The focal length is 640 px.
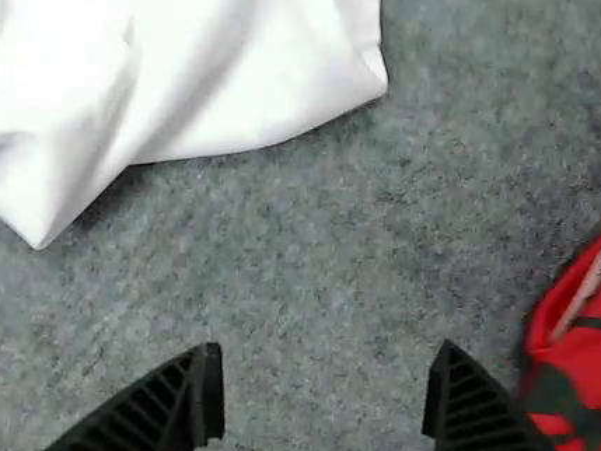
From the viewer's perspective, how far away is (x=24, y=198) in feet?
0.651

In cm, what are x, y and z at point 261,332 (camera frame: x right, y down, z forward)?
(-1.5, 4.1, 24.1)

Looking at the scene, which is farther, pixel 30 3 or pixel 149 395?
pixel 30 3

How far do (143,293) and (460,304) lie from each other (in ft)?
0.397

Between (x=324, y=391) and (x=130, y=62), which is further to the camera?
(x=324, y=391)

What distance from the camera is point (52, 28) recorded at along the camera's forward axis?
0.681 feet

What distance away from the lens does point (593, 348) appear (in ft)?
0.753

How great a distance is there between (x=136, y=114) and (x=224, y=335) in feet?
0.289

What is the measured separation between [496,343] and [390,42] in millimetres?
121

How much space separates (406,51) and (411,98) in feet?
0.054

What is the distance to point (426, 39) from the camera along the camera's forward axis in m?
0.232

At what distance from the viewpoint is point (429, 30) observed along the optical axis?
0.761 feet

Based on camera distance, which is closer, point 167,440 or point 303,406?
point 167,440

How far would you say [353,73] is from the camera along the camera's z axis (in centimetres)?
21.8

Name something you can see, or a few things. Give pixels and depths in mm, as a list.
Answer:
- white shirt (94, 44): 207 mm

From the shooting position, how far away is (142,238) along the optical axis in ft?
0.754

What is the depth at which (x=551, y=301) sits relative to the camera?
24.5 centimetres

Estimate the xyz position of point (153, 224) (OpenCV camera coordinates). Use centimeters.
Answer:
(-5.4, 0.0, 22.9)
